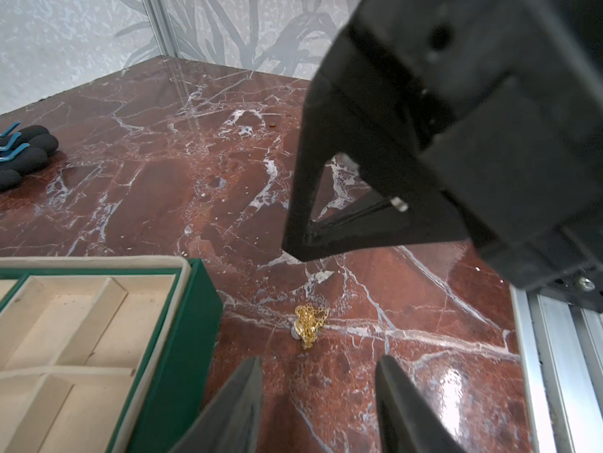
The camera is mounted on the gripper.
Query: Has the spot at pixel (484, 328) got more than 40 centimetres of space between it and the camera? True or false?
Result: False.
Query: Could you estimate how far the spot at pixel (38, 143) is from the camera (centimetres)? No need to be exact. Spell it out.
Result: Thirty-two centimetres.
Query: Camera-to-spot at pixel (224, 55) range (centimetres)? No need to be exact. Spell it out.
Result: Sixty-four centimetres.
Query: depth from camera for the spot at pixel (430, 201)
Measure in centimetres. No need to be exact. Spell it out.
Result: Eight centimetres.
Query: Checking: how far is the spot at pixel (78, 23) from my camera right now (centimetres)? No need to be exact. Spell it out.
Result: Fifty-one centimetres.
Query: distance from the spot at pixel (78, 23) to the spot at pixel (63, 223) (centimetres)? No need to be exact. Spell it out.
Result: Forty-eight centimetres.
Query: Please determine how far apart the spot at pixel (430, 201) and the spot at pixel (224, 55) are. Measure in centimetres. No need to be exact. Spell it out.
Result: Seventy-two centimetres.
